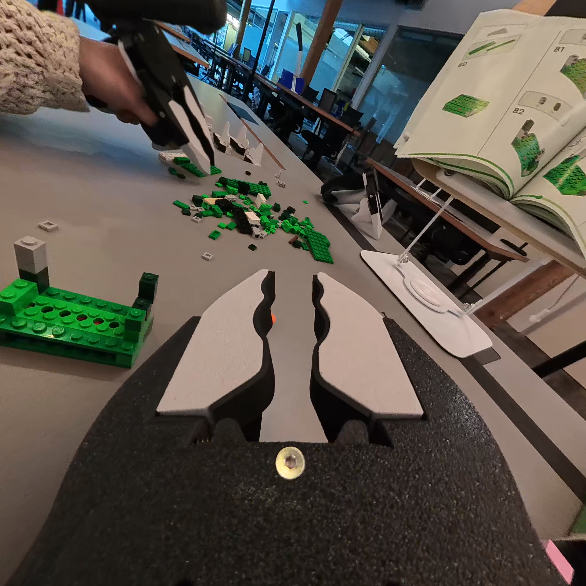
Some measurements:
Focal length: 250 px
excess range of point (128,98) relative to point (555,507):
2in
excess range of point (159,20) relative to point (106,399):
4in
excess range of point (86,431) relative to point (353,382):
2in
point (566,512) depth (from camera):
8in
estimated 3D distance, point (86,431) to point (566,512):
15in
